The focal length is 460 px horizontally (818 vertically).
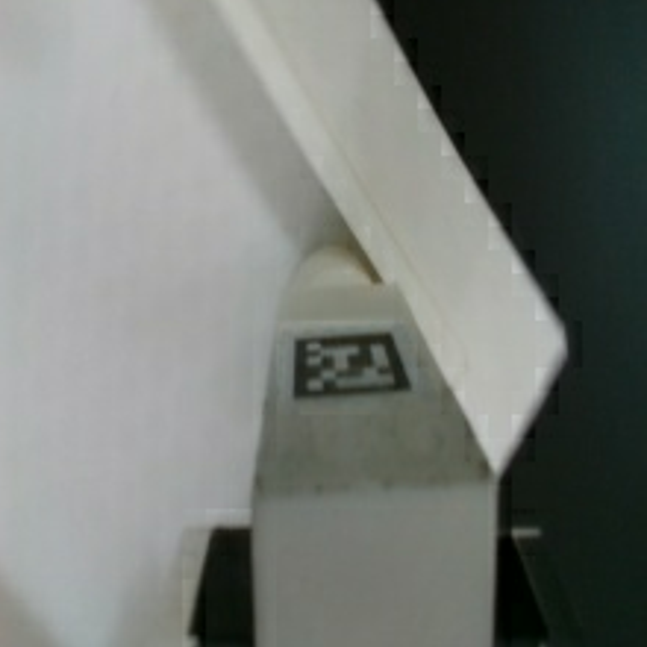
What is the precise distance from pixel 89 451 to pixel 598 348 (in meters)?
0.169

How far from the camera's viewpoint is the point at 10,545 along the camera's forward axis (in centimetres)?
15.5

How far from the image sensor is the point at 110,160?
0.141 m

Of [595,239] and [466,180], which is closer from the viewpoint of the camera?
[466,180]

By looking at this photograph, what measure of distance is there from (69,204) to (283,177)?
6.5 centimetres

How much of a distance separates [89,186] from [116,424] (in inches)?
1.69

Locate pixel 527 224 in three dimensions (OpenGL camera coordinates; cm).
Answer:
(6.6, 1.8, -15.0)

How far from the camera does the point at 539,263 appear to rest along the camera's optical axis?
15.2 cm

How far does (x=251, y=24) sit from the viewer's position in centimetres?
11.3

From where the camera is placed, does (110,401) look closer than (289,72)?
No

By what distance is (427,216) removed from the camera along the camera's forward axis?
4.74 inches

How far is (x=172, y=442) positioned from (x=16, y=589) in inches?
2.40

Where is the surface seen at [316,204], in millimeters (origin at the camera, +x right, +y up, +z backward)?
(-2, 21, -145)

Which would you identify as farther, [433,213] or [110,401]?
[110,401]

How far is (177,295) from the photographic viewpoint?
14.7cm

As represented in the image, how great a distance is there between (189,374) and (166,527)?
31 mm

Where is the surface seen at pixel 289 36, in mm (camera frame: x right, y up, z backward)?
(-8, 40, -114)

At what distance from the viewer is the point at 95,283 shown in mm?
146

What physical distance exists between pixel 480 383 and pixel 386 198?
39 millimetres

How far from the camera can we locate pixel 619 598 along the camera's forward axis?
0.552 feet

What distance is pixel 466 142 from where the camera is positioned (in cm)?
14.6
